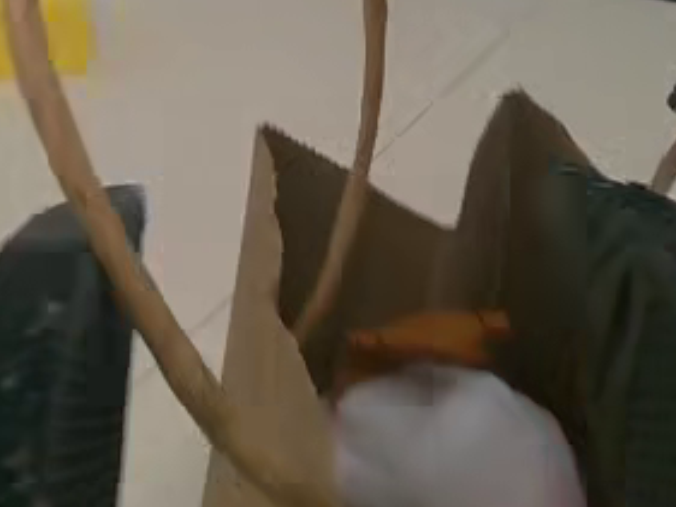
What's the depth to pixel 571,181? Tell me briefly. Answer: The range from the camera to pixel 571,181 is 97 mm.
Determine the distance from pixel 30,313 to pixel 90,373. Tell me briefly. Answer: Measured in 3D, the distance from pixel 30,313 to pixel 90,373 is 6 mm.
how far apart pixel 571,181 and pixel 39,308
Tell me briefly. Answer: The distance of pixel 571,181 from pixel 39,308 is about 53 mm.
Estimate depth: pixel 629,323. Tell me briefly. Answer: Pixel 629,323 lies at roughly 84 mm from the camera.
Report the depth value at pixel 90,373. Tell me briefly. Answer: Along the camera's viewing axis, pixel 90,373 is 72 mm out.
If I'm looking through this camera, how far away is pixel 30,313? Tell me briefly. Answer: From where the picture was taken, pixel 30,313 is about 72 mm away.
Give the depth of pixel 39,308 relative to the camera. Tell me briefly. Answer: The depth of pixel 39,308 is 72 mm.
